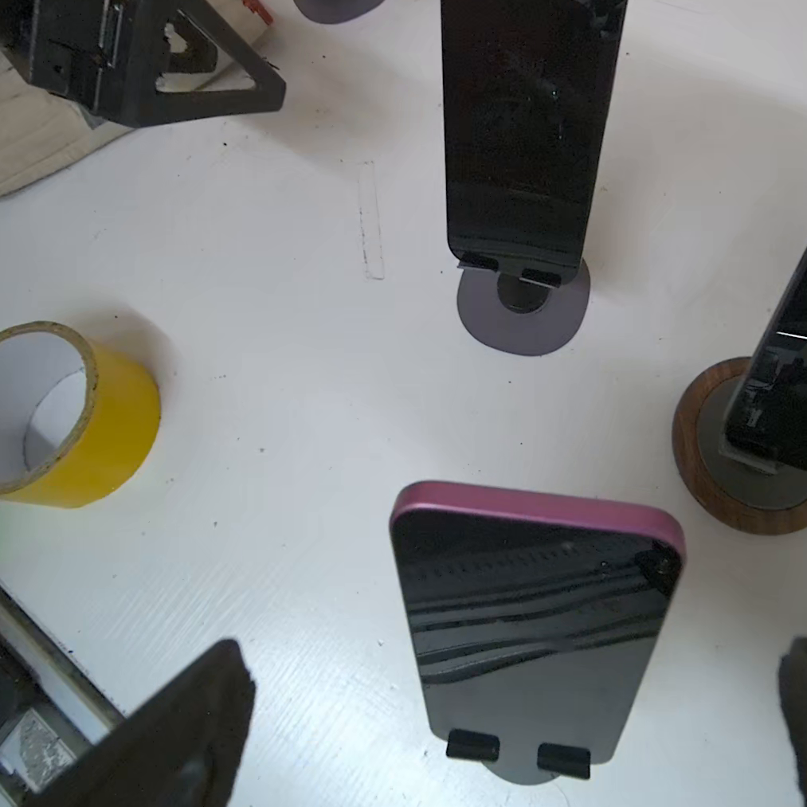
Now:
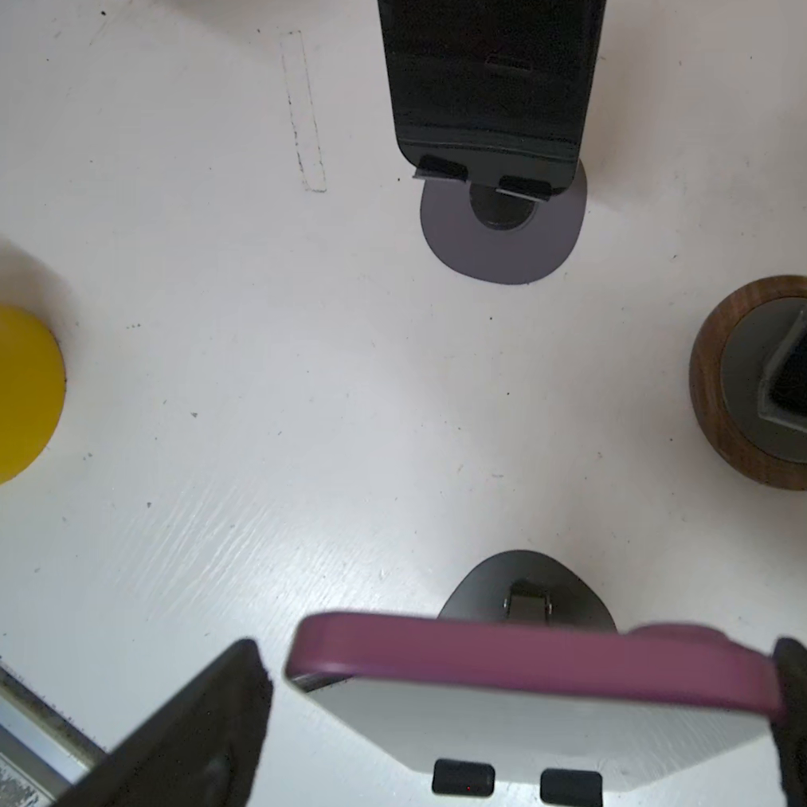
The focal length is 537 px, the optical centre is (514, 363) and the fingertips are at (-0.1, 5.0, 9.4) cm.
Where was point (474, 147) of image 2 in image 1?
[500, 250]
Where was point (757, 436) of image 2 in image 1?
[726, 484]
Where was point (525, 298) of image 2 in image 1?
[538, 366]
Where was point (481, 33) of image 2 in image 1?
[507, 166]
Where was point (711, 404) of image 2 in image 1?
[690, 458]
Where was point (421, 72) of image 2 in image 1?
[459, 192]
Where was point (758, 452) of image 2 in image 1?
[729, 498]
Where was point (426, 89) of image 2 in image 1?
[464, 205]
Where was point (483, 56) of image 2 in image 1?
[508, 183]
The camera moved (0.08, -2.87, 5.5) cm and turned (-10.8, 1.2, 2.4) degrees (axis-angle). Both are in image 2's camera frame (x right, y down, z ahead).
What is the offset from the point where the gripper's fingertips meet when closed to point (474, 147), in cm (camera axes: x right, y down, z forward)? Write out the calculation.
Match in image 1: (500, 250)
Lens distortion: small, but non-square pixels can throw off triangulation
Depth ~ 20.1 cm
Right of the camera ~ -1.5 cm
Down from the camera ~ -7.6 cm
From the fingertips = (right, down, depth) - fingertips = (-1.5, -7.6, 20.1) - (-0.1, 5.0, 9.4) = (-1.4, -12.6, 10.7) cm
Is that point where the fingertips would close? no
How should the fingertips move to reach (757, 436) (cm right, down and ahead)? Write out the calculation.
Match in image 1: (726, 484)
Lens distortion: small, but non-square pixels can throw off triangulation
Depth ~ 23.8 cm
Right of the camera ~ 10.7 cm
Down from the camera ~ 3.0 cm
From the fingertips = (right, down, depth) - fingertips = (10.7, 3.0, 23.8) - (-0.1, 5.0, 9.4) = (10.8, -2.0, 14.4) cm
Is that point where the fingertips would close? no
